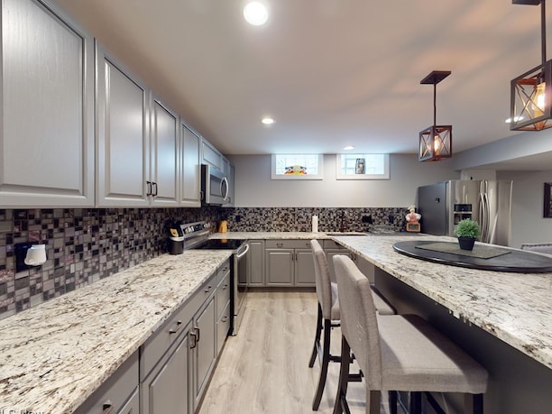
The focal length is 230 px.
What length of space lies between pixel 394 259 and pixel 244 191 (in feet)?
10.7

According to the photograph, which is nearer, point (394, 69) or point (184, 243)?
point (394, 69)

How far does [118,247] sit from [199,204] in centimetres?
95

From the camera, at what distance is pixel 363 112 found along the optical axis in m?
2.33

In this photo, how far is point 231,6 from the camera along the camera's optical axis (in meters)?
1.12

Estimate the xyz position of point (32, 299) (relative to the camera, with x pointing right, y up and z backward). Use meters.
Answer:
(-1.09, -0.41, -1.03)

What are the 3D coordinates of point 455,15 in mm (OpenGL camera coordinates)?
(887, 948, -1159)

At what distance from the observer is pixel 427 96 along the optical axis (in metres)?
2.01

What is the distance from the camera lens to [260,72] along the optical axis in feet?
5.42

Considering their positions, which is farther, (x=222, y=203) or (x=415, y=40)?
(x=222, y=203)

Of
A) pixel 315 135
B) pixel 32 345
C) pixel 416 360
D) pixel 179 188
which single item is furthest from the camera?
pixel 315 135

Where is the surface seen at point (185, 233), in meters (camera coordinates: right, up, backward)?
(-0.99, -0.29, -2.53)

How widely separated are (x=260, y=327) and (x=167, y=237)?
4.70 ft

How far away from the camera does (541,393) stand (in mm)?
781

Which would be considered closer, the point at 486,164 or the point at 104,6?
the point at 104,6

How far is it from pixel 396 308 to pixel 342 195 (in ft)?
8.72

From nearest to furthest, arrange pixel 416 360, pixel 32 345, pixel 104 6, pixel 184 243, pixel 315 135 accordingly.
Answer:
1. pixel 32 345
2. pixel 416 360
3. pixel 104 6
4. pixel 184 243
5. pixel 315 135

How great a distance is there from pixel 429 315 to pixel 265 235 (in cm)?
263

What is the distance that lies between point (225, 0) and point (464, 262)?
1722mm

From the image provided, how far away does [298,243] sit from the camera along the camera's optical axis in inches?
143

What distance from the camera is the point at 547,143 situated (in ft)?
8.82

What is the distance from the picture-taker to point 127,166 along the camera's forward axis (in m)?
1.30

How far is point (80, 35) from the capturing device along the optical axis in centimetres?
99
